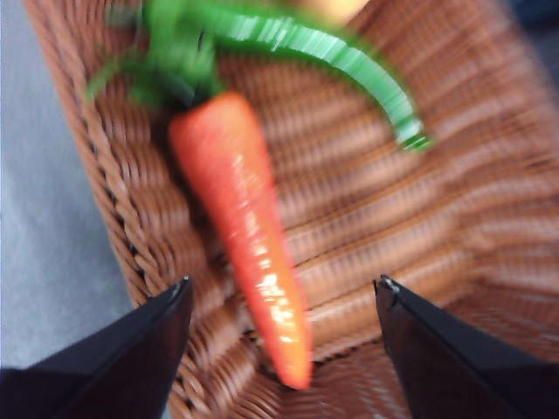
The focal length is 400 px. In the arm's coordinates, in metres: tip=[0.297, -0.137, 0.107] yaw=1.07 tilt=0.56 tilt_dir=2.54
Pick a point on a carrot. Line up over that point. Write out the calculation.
Carrot: at (245, 236)
Going straight down, the gripper lands at: (280, 300)
Offset right in the image ≈ -0.017 m
Offset up in the image ≈ 0.028 m
Image right, in the arm's axes = (cos(yaw), sin(yaw)) = (cos(1.07), sin(1.07)) = (0.480, 0.877)
Image up, in the arm's axes = (-sin(yaw), cos(yaw)) = (-0.877, 0.480)
Move = offset right × image right + offset up × image up = -0.017 × (0.480, 0.877) + 0.028 × (-0.877, 0.480) = (-0.033, -0.001) m
Goal = tip + move = (0.297, -0.137) + (-0.033, -0.001) = (0.264, -0.138) m
Length of the move = √((-0.033)² + (-0.001)²) = 0.033 m
Lined up before moving (within 0.02 m)? 0.033 ≥ 0.02, so no
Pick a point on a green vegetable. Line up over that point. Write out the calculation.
Green vegetable: at (349, 61)
Going straight down, the gripper lands at: (280, 300)
Offset right in the image ≈ 0.038 m
Offset up in the image ≈ 0.128 m
Image right, in the arm's axes = (cos(yaw), sin(yaw)) = (cos(1.07), sin(1.07)) = (0.480, 0.877)
Image up, in the arm's axes = (-sin(yaw), cos(yaw)) = (-0.877, 0.480)
Move = offset right × image right + offset up × image up = 0.038 × (0.480, 0.877) + 0.128 × (-0.877, 0.480) = (-0.094, 0.095) m
Goal = tip + move = (0.297, -0.137) + (-0.094, 0.095) = (0.203, -0.042) m
Length of the move = √((-0.094)² + 0.095²) = 0.134 m
Lined up before moving (within 0.02 m)? 0.134 ≥ 0.02, so no
